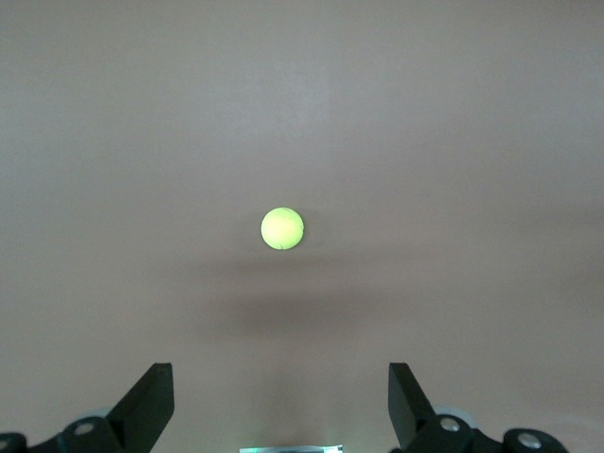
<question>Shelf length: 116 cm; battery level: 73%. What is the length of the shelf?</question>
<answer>The shelf is 116 cm long.</answer>
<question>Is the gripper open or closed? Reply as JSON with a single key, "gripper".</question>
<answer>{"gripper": "open"}</answer>
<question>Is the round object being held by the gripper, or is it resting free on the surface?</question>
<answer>Resting free on the surface</answer>
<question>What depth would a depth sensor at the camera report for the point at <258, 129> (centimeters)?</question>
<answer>57.5 centimeters</answer>
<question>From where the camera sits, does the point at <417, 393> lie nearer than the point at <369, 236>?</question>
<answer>Yes</answer>
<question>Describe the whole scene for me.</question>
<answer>A bright yellow-green ball sits alone on a plain greyish surface. Two black gripper fingers reach in from the bottom left and bottom right, with a gap between them. Part of a pale, shiny edge shows at the bottom between the fingers.</answer>
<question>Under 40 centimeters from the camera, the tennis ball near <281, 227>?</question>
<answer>No</answer>
